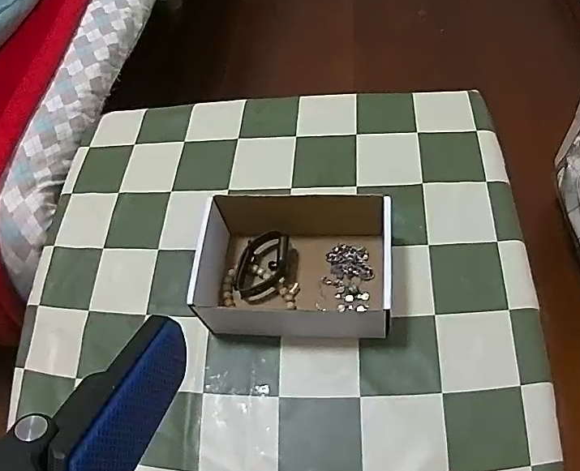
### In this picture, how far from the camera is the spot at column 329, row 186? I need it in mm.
570 mm

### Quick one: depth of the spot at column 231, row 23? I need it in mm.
1506 mm

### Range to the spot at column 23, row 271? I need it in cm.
63.1 cm

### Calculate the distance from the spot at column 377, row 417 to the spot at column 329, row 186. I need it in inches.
10.4 in

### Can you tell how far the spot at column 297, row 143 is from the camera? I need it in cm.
61.2 cm

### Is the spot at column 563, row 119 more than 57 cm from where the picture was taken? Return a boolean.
True

